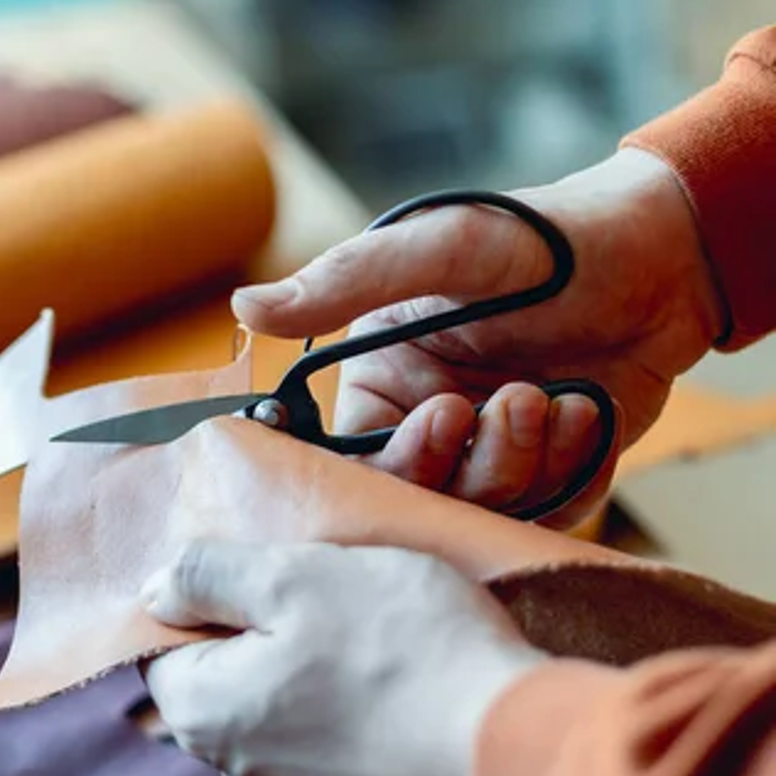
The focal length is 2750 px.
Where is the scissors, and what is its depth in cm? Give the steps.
Pixel: (318, 359)
Opposite edges: (57, 438), (573, 276)
Size in the image = √((573 - 57)² + (438 - 276)²) = 541 px
Real size ≈ 17.0 cm
Depth = focal length · real size / size in the image = 2750 · 17.0 / 541 = 86.4 cm
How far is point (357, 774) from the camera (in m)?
0.71
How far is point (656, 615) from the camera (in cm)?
75.7
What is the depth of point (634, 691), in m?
0.64
